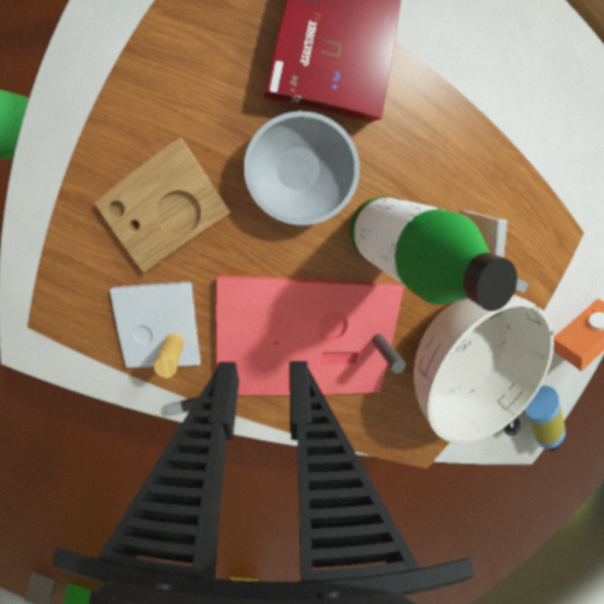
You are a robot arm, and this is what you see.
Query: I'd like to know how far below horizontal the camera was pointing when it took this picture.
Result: 67°
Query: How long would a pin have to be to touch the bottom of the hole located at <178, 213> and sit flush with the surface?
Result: 0.007 metres
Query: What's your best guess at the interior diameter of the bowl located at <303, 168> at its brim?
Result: 0.086 metres
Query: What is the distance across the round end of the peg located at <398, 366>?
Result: 0.014 metres
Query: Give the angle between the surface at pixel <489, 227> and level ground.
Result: 90°
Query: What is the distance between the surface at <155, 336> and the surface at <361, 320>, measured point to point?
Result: 0.205 metres
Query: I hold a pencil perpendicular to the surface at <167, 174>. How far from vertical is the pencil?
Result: 0°
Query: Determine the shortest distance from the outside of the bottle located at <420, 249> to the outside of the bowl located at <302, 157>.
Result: 0.019 metres
